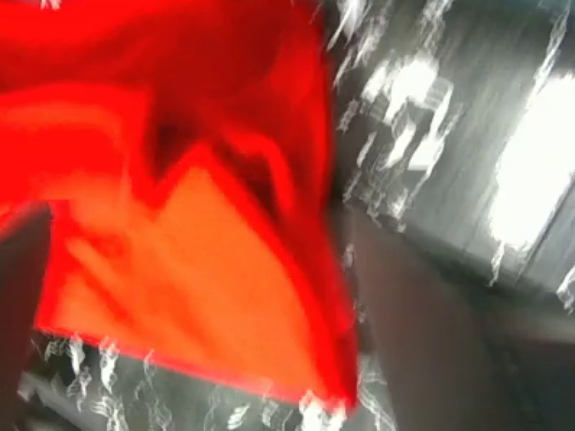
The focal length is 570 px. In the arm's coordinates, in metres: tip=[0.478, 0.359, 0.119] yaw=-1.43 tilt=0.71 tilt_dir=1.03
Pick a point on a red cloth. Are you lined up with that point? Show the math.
Red cloth: at (158, 107)
Going straight down, the gripper lands at: (346, 88)
Offset right in the image ≈ -0.072 m
Offset up in the image ≈ -0.013 m
Image right, in the arm's axes = (cos(yaw), sin(yaw)) = (cos(-1.43), sin(-1.43)) = (0.140, -0.990)
Image up, in the arm's axes = (-sin(yaw), cos(yaw)) = (0.990, 0.140)
Move = offset right · image right + offset up · image up = -0.072 · (0.140, -0.990) + (-0.013) · (0.990, 0.140) = (-0.023, 0.069) m
Target = tip + move = (0.478, 0.359) + (-0.023, 0.069) = (0.455, 0.428) m
Distance to move = √((-0.023)² + 0.069²) = 0.073 m
Lined up (within 0.02 m)? 0.073 ≥ 0.02, so no
